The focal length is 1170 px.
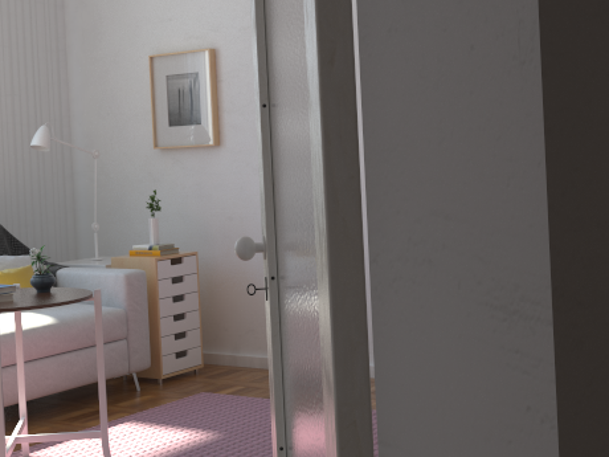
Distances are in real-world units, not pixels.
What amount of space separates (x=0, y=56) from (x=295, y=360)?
228 inches

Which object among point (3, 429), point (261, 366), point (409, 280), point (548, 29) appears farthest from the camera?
point (261, 366)

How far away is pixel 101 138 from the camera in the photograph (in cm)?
680

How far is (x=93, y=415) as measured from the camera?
5.30 metres

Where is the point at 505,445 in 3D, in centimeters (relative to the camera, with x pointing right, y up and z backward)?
(10, -11, -60)

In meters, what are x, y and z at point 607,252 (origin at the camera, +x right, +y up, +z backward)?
(0.16, -0.01, -0.65)

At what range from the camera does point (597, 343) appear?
631mm

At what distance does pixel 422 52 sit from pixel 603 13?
113 millimetres

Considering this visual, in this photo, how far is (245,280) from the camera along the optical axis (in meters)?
6.31

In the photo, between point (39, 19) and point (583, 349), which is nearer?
point (583, 349)

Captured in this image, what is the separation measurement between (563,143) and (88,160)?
6.44 meters

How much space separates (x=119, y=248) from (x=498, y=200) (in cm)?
631

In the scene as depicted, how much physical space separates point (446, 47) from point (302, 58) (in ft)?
0.59

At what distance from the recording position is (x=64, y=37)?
6.88m

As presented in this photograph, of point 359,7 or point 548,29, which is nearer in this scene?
point 548,29

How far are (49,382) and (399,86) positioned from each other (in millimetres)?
4810

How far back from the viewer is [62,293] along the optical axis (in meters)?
4.23

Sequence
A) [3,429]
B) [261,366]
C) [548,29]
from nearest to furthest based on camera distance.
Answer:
[548,29], [3,429], [261,366]

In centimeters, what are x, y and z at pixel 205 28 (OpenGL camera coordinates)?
(-54, 109, -632)

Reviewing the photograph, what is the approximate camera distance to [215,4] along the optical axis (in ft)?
20.6

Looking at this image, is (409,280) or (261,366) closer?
(409,280)

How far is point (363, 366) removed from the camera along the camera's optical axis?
637 mm

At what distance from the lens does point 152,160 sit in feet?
21.6
